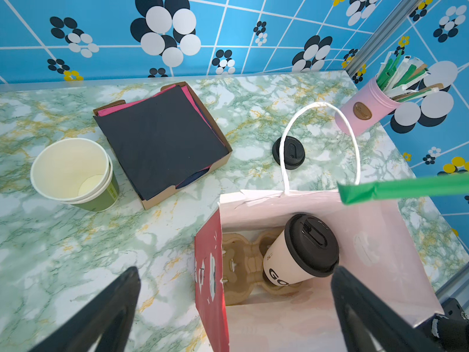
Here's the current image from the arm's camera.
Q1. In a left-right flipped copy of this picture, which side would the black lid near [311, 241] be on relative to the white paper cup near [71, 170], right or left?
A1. left

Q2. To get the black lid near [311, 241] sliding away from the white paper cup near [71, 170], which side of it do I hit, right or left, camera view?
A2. left

